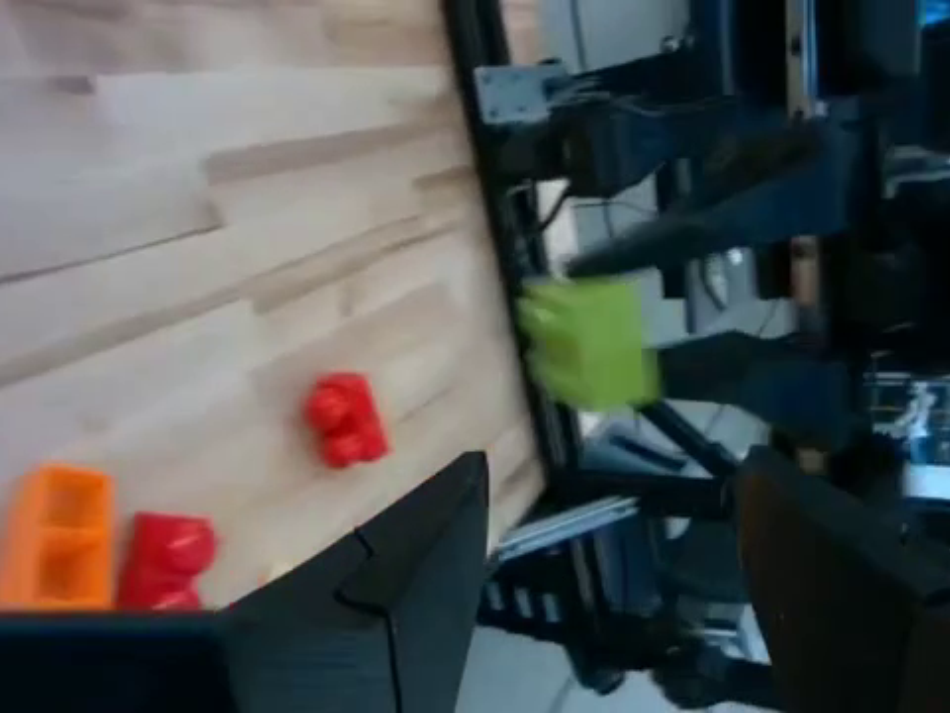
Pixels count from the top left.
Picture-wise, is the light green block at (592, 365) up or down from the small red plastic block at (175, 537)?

Up.

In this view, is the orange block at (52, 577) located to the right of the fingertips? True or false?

False.

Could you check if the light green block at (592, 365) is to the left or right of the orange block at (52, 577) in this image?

Right.

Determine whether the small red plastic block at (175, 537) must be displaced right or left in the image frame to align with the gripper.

Right.

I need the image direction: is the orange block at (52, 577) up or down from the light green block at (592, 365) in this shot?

Down.

